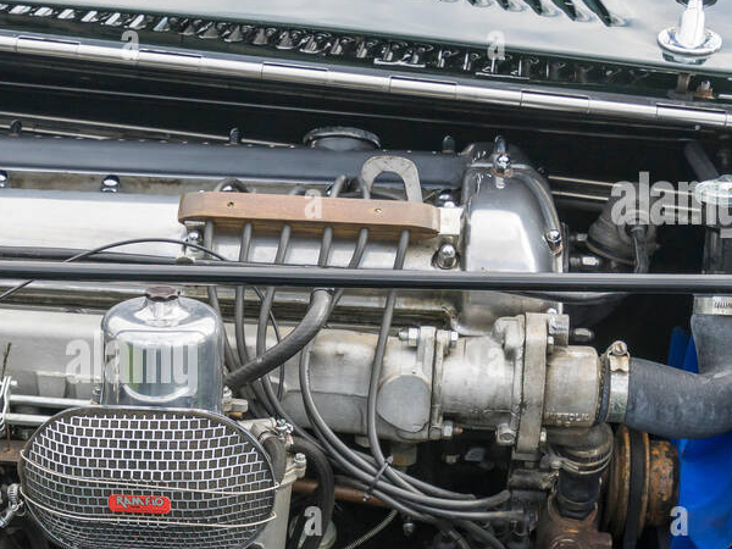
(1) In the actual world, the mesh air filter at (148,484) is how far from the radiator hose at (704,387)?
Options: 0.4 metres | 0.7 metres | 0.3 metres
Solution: 0.4 metres
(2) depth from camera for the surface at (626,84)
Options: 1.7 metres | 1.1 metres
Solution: 1.7 metres
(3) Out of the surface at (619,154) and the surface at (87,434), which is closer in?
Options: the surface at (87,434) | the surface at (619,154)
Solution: the surface at (87,434)
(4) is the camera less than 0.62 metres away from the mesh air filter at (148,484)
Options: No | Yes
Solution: No
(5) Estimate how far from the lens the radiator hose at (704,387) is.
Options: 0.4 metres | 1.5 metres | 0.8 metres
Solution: 1.5 metres
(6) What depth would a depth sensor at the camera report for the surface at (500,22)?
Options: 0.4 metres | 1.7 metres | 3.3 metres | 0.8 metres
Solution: 1.7 metres
